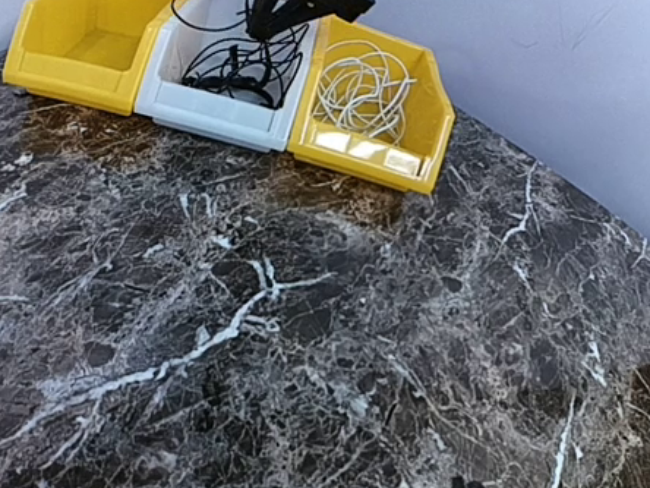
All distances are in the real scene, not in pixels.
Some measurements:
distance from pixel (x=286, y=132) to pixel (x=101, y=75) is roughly 0.151 meters
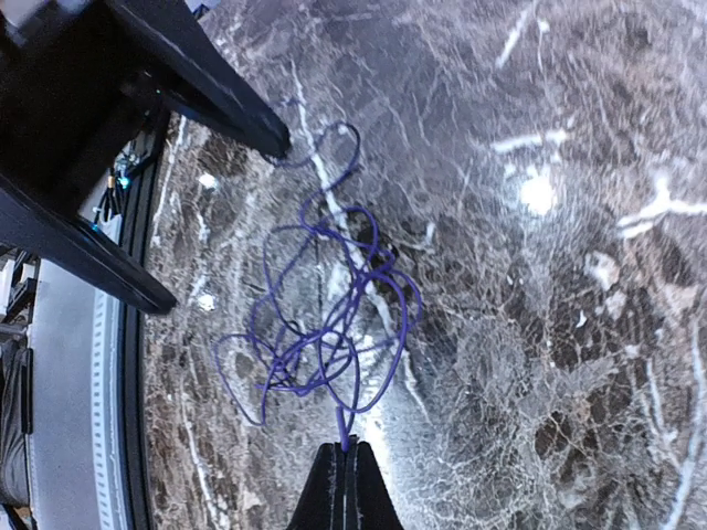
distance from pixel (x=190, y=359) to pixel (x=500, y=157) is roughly 0.236 meters
